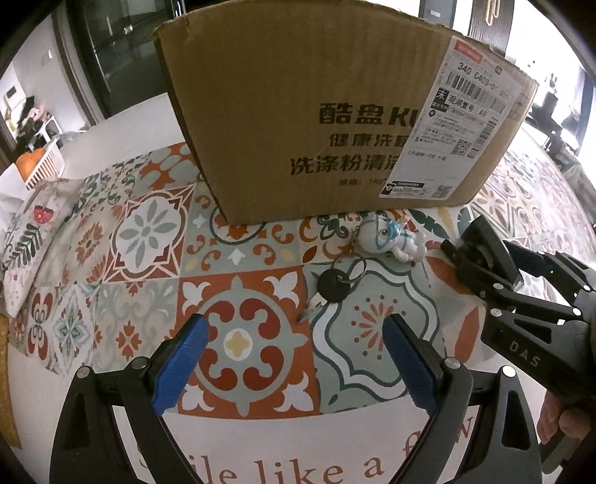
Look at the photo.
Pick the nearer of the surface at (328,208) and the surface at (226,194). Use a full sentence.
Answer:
Comparing the surface at (328,208) with the surface at (226,194), the nearer to the camera is the surface at (226,194).
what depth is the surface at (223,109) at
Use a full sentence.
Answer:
By my estimate, the surface at (223,109) is 8.9 centimeters from the camera.
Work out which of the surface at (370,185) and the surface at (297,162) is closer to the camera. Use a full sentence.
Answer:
Checking the surface at (370,185) against the surface at (297,162), the one with less depth is the surface at (297,162).
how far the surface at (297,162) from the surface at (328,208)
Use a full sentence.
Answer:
The vector from the surface at (297,162) to the surface at (328,208) has a length of 5.3 centimeters.
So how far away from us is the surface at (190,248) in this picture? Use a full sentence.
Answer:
The range from the camera to the surface at (190,248) is 16.9 centimeters.
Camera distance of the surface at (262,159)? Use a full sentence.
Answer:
The surface at (262,159) appears at a camera distance of 12.1 centimeters.
